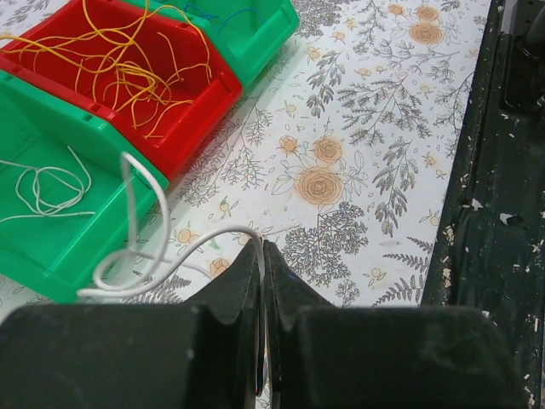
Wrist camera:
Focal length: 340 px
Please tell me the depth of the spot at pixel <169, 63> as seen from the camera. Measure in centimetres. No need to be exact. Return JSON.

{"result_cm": 33}

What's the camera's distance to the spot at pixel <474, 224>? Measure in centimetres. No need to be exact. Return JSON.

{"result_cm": 29}

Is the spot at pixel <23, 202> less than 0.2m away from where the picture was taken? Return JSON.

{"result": false}

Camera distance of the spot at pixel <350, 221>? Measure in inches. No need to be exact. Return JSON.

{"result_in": 11}

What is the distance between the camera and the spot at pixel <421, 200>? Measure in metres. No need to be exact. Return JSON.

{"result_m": 0.30}

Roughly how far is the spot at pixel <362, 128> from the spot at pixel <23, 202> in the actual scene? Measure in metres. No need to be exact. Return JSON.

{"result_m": 0.33}

